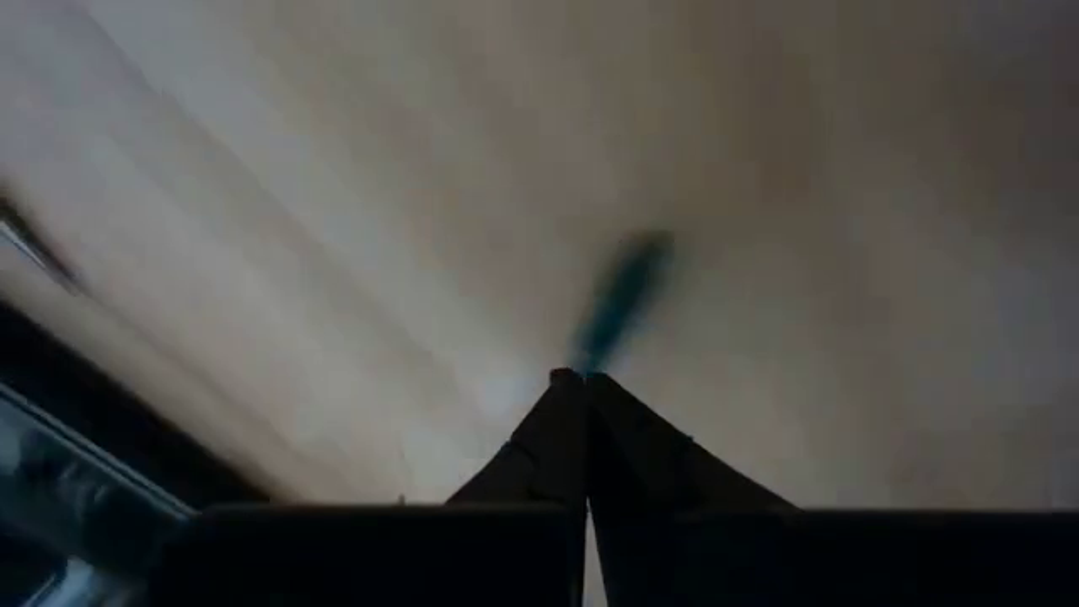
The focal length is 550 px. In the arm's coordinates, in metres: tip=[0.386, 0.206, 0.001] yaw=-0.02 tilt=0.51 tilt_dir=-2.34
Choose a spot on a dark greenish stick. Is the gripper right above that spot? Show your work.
Dark greenish stick: at (616, 302)
Spot straight below the gripper: (607, 368)
Offset right in the image ≈ 0.001 m
Offset up in the image ≈ 0.018 m
Image right, in the arm's axes = (cos(yaw), sin(yaw)) = (cos(-0.02), sin(-0.02)) = (1.000, -0.020)
Image up, in the arm's axes = (-sin(yaw), cos(yaw)) = (0.020, 1.000)
Move = offset right · image right + offset up · image up = 0.001 · (1.000, -0.020) + 0.018 · (0.020, 1.000) = (0.001, 0.018) m
New position = tip + move = (0.386, 0.206) + (0.001, 0.018) = (0.387, 0.224) m
Length of the move = √(0.001² + 0.018²) = 0.018 m
Lined up (within 0.02 m)? 0.018 < 0.02, so yes
